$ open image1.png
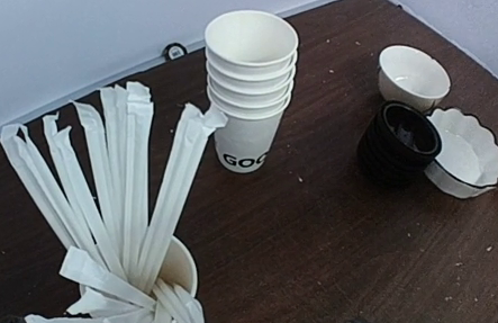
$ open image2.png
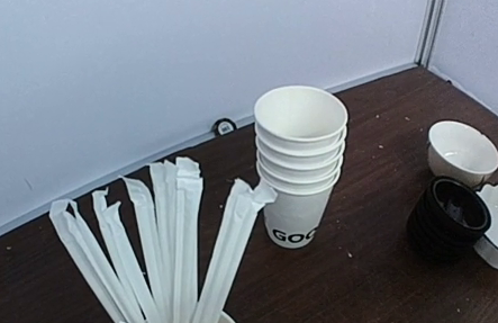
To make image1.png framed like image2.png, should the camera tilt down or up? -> Up.
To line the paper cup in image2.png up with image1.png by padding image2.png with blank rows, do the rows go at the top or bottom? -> Bottom.
